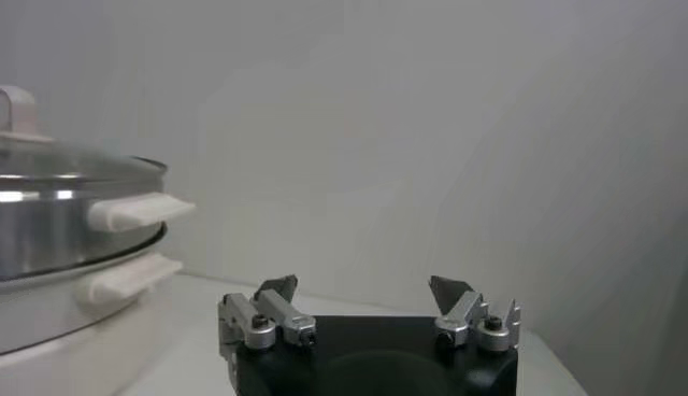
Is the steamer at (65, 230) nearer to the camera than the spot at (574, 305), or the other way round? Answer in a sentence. Between the spot at (574, 305) and the steamer at (65, 230), the one that comes first in depth is the steamer at (65, 230).
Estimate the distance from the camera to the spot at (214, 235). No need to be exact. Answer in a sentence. As far as I can tell, the spot at (214, 235) is 0.63 metres from the camera.
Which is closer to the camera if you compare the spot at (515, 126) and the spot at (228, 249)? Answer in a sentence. Looking at the spot at (515, 126) and the spot at (228, 249), the camera sits closer to the spot at (515, 126).
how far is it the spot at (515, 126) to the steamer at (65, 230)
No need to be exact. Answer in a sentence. In the real scene, the spot at (515, 126) and the steamer at (65, 230) are separated by 0.56 metres, point to point.
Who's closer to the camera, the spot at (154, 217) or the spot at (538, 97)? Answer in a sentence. Looking at the spot at (154, 217) and the spot at (538, 97), what sits nearer the lens is the spot at (154, 217).
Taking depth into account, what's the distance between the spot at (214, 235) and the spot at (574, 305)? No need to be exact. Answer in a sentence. The distance separating the spot at (214, 235) and the spot at (574, 305) is roughly 0.62 metres.
